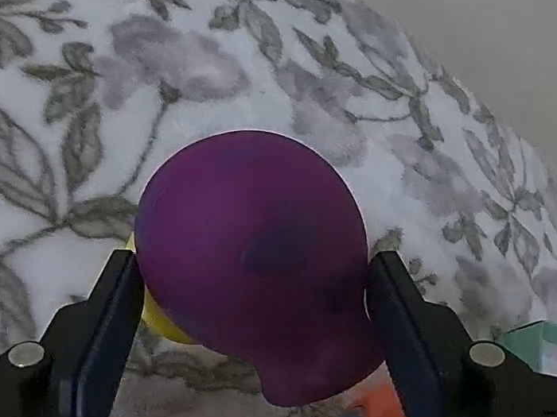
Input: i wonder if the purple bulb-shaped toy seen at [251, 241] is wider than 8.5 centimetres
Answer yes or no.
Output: No
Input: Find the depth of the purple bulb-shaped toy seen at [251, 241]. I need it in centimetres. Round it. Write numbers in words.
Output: Ten centimetres
